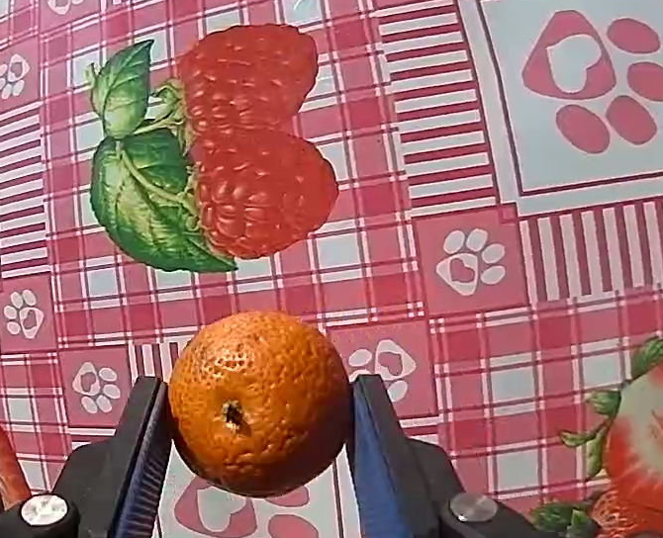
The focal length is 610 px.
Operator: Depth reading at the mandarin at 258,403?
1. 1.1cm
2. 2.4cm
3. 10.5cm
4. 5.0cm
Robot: 3.
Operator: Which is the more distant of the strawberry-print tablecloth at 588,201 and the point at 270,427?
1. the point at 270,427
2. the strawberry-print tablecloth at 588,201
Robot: 2.
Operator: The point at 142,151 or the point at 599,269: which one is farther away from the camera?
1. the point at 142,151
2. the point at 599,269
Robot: 1.
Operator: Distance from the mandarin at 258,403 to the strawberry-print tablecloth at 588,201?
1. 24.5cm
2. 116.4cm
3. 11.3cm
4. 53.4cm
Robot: 3.
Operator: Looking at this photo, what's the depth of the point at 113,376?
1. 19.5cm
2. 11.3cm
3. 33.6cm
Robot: 1.
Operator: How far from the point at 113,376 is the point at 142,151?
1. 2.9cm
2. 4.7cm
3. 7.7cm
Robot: 3.
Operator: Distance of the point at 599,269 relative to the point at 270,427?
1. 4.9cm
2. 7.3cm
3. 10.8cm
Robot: 3.
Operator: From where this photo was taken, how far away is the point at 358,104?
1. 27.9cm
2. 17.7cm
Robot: 2.
